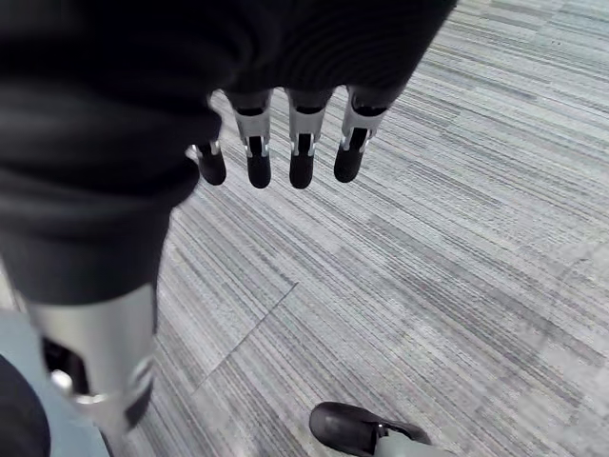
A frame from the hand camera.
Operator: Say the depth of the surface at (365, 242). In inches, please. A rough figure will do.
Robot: Approximately 23 in.
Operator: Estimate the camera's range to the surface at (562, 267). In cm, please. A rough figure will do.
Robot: Approximately 50 cm.
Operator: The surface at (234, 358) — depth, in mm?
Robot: Approximately 545 mm.
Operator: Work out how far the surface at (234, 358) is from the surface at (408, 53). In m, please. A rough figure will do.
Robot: Approximately 0.55 m.
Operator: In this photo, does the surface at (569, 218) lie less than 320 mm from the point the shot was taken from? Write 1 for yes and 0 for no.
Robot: 0
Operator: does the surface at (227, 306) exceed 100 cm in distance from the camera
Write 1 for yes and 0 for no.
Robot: 0
